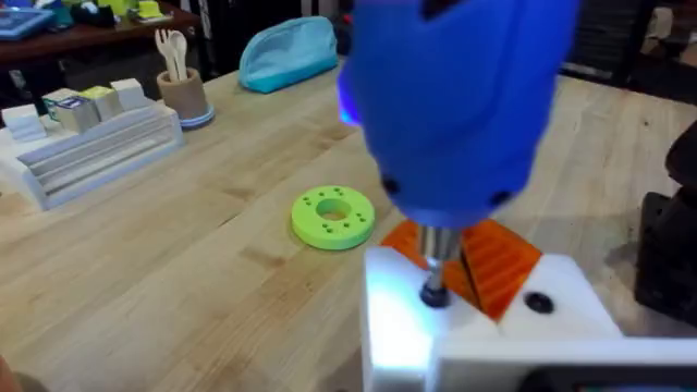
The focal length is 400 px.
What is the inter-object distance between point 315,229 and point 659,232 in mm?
339

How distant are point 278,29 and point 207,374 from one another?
57.1 centimetres

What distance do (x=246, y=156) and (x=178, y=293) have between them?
230 mm

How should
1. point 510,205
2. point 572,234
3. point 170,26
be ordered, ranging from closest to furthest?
point 572,234, point 510,205, point 170,26

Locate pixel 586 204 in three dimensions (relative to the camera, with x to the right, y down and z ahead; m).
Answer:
(0.292, 0.005, 0.480)

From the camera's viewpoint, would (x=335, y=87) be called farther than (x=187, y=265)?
Yes

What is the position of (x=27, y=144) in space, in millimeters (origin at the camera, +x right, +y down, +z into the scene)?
(-348, -61, 434)

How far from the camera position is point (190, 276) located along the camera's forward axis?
367 millimetres

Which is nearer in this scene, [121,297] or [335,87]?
[121,297]

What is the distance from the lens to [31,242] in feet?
1.288

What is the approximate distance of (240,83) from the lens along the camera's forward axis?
722mm

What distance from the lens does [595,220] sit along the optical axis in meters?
0.456

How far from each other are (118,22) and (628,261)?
1.563 m

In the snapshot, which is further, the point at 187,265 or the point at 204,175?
the point at 204,175

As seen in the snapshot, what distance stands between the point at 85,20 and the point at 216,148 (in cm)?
112.8

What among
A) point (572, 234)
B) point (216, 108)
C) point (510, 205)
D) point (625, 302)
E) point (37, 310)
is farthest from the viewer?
point (216, 108)

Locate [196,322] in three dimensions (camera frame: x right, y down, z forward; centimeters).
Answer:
(-12.3, 10.2, 32.8)

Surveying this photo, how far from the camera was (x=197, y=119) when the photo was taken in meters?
0.580

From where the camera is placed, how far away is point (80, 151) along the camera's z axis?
459mm

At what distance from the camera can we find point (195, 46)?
2709mm

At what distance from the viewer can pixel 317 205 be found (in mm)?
425

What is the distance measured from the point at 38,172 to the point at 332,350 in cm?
37.2

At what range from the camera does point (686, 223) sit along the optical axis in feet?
1.155
